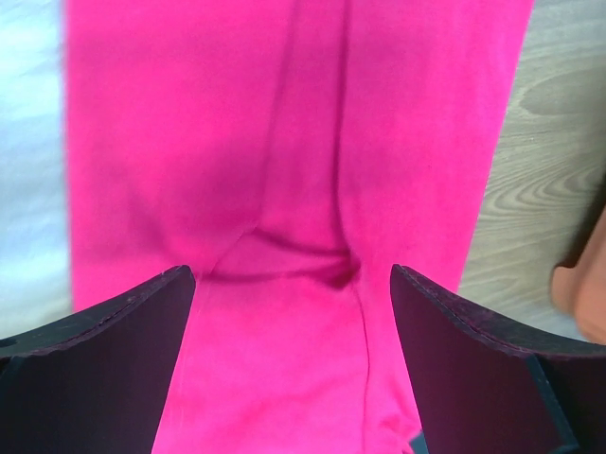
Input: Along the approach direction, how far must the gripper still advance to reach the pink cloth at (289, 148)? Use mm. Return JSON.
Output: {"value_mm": 84}
